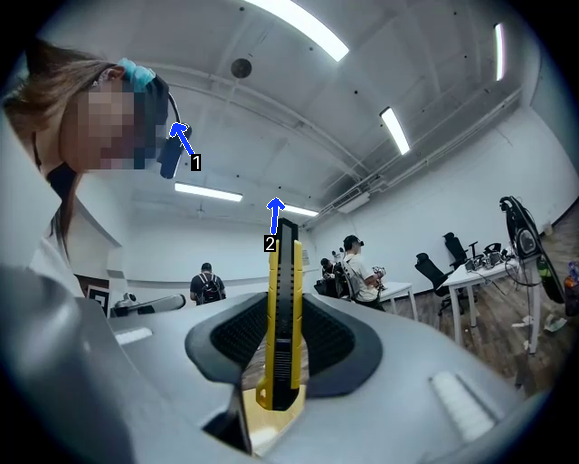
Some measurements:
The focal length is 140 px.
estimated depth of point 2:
352cm.
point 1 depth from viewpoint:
138cm.
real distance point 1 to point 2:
267cm.
